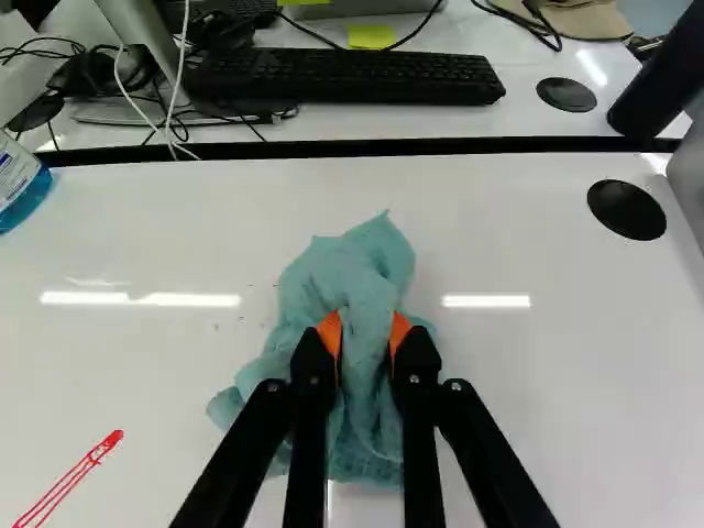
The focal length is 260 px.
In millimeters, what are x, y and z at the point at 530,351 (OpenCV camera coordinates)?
(147, 68, 227)

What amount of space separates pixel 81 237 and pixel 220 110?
0.229m

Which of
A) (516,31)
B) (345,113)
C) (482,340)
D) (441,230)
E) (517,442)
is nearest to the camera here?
(517,442)

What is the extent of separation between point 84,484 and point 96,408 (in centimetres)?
5.3

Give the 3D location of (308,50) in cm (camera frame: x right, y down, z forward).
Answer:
(-8.3, -34.7, 40.1)

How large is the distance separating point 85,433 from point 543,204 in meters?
0.486

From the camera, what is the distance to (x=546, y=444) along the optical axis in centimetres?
19.3

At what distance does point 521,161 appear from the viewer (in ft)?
1.091

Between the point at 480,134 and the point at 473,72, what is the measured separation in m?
0.114

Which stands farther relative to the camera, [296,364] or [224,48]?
[224,48]

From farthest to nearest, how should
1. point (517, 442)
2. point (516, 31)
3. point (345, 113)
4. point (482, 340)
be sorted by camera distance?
point (516, 31)
point (345, 113)
point (482, 340)
point (517, 442)

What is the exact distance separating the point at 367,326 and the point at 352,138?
0.943 ft

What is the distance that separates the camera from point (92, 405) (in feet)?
0.671

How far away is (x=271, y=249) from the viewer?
275mm

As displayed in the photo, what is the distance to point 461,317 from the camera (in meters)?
0.243

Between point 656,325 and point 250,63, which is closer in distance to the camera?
point 656,325

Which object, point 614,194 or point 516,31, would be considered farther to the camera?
point 516,31

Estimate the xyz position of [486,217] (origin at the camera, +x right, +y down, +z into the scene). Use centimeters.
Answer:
(14.0, -6.4, 29.3)

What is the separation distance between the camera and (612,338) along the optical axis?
0.231 meters

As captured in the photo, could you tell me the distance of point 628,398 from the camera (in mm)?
207

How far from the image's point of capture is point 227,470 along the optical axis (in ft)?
0.291

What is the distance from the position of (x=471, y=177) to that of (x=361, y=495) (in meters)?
0.335

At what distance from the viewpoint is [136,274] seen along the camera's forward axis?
25.9 centimetres
